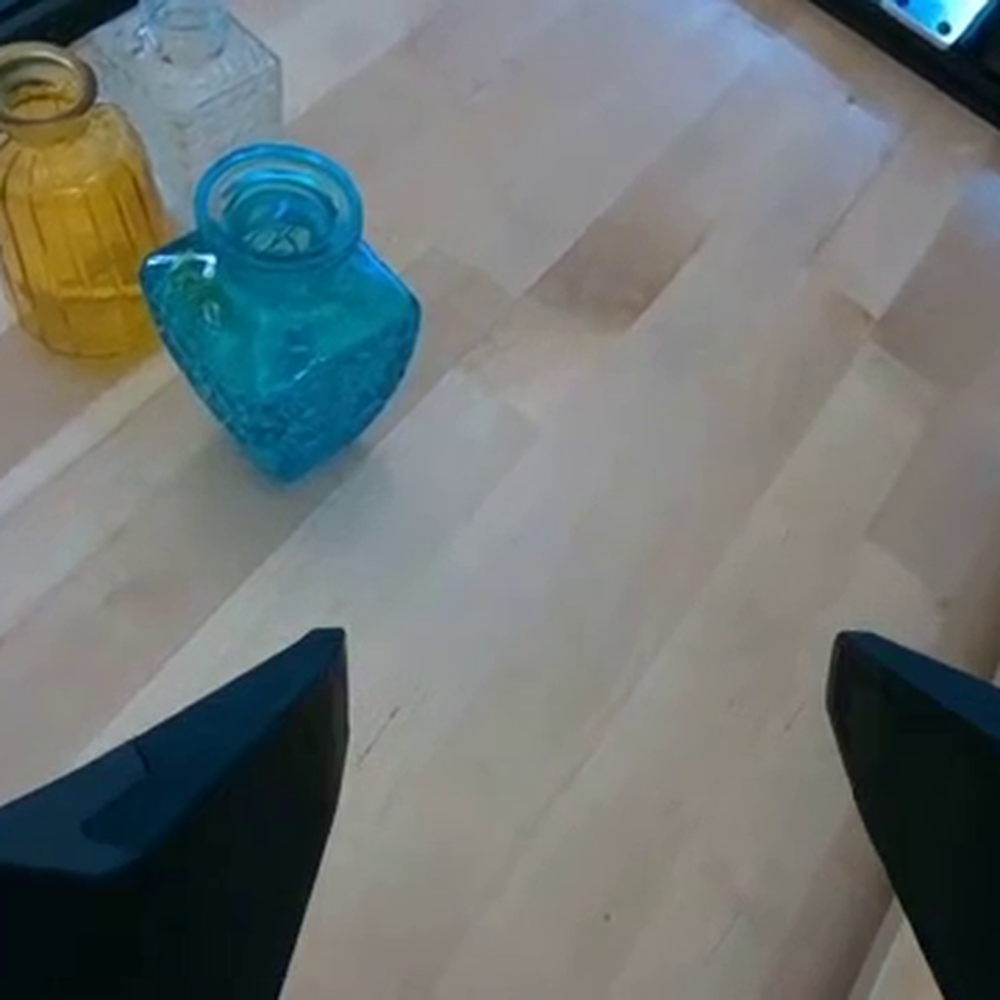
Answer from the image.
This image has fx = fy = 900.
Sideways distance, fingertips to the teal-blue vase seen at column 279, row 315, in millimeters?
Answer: 78 mm left.
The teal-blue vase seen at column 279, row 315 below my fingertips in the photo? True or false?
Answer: False.
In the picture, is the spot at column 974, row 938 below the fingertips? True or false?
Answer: True.
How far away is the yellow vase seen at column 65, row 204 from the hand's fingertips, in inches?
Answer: 10.5 in.
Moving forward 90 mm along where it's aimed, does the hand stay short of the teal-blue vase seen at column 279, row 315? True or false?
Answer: True.
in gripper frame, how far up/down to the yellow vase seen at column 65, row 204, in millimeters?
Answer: 49 mm up.
